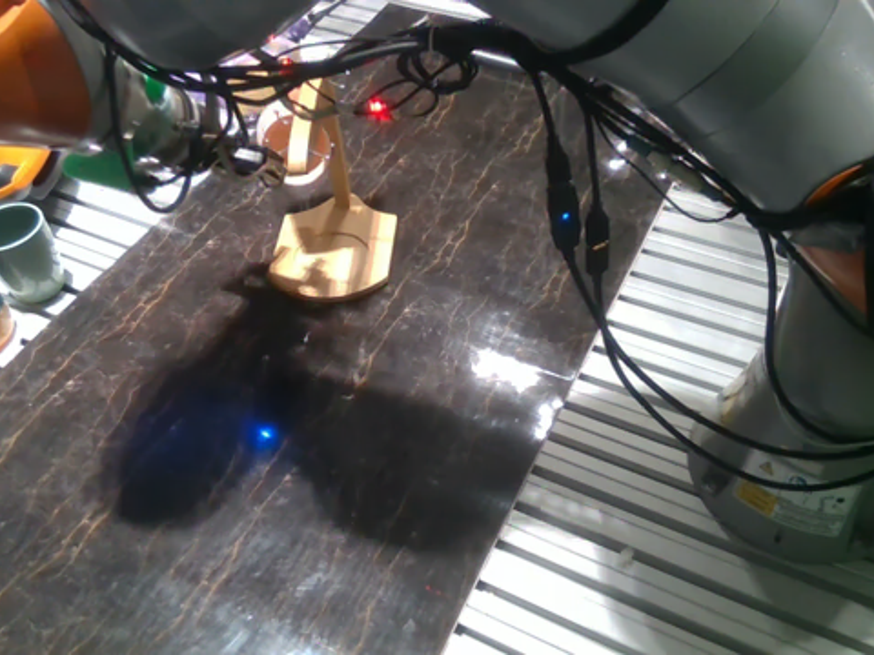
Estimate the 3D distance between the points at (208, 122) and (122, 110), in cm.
12.8
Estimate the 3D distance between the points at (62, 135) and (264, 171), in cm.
23.1
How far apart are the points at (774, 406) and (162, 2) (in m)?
0.538
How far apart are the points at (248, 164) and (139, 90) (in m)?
0.191
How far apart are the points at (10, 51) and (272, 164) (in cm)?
32.0
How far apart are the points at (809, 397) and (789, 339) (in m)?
0.049
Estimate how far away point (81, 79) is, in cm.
63.1
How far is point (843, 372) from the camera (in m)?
0.646
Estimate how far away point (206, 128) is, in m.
0.802
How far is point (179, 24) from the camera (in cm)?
50.4
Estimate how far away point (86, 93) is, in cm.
64.1
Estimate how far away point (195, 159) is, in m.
0.806
